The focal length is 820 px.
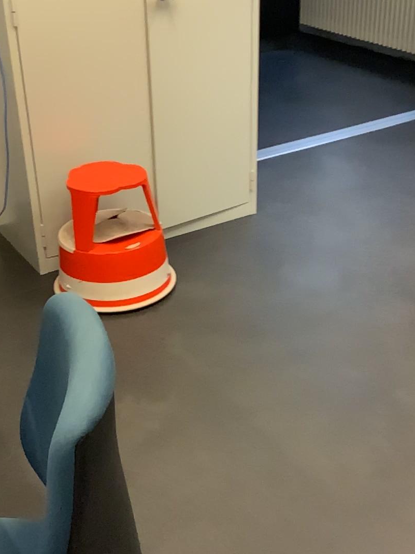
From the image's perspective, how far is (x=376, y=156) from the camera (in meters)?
4.14

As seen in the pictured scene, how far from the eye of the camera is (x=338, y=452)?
2.19 meters

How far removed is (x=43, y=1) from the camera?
8.78ft

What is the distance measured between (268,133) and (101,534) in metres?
3.53

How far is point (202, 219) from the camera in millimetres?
3412

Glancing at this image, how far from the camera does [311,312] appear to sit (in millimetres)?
2825

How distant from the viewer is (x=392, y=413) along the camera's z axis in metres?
2.33

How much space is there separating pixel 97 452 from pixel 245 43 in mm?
2460

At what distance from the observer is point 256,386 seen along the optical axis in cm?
246

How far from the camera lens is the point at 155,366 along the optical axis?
2.56m

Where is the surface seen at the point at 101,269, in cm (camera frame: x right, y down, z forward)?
(-36, -2, 281)

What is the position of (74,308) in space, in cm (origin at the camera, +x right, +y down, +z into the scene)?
(-18, 4, 113)

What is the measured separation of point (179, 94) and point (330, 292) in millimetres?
943

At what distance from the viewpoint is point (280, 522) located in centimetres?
197

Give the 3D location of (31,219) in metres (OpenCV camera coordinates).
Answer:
(-0.66, -0.22, 3.08)
